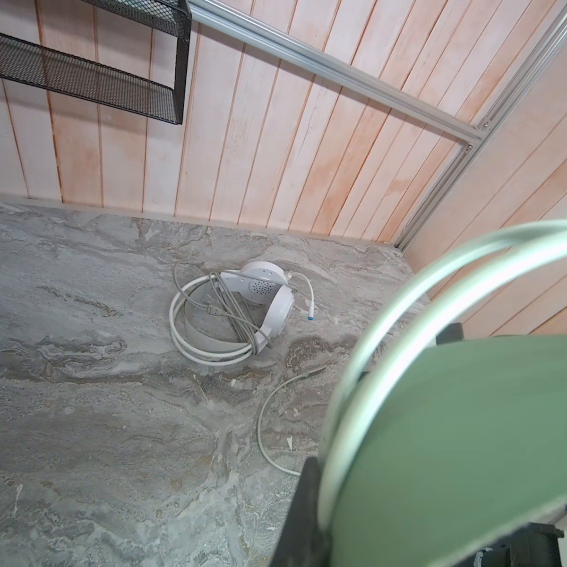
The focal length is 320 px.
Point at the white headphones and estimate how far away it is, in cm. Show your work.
Pixel: (260, 282)
Edge pixels: (229, 270), (253, 353)
Size in pixels = sqrt((253 - 229)**2 + (353 - 270)**2) = 86 px
Physical size ~ 16.0 cm
Depth = focal length * physical size / size in pixels = 320 * 16.0 / 86 = 59.5 cm
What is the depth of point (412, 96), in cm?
69.7
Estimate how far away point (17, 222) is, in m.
0.545
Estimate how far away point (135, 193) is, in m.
0.673
